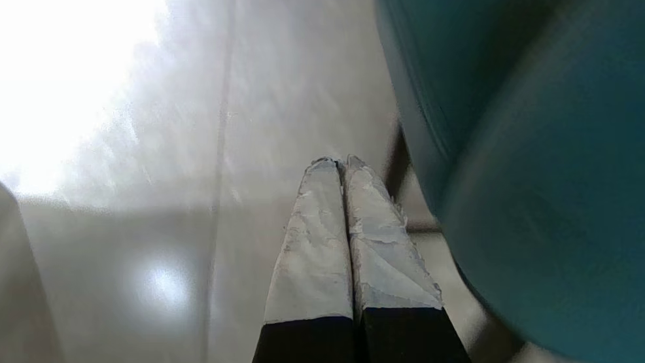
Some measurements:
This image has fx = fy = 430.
Q1. What depth does the camera see the point at x=74, y=117 at, in millimeters?
A1. 1123

Q2. Tell me the distance from the camera to the point at x=53, y=254. Answer in millimeters.
A2. 856

Q3. distance between the point at x=106, y=270 and the point at x=74, y=117, in millimeters?
A3. 518

